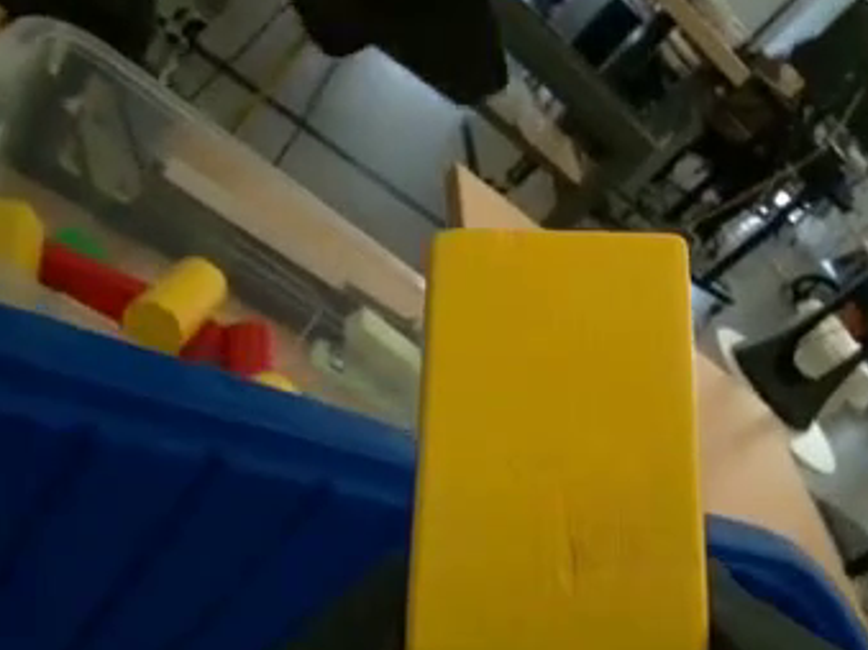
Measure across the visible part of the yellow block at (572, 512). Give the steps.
Real size ~ 2.9 cm
Edges: (414, 506), (703, 518)
Size in pixels = sqrt((703 - 414)**2 + (518 - 506)**2) = 289 px
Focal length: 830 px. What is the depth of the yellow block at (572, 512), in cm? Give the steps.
Distance = focal length * real size / size in pixels = 830 * 2.9 / 289 = 8.3 cm
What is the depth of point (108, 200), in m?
0.48
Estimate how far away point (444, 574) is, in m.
0.08
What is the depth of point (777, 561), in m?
0.37
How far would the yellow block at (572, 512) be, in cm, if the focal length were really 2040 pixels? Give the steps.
Distance = focal length * real size / size in pixels = 2040 * 2.9 / 289 = 20.5 cm
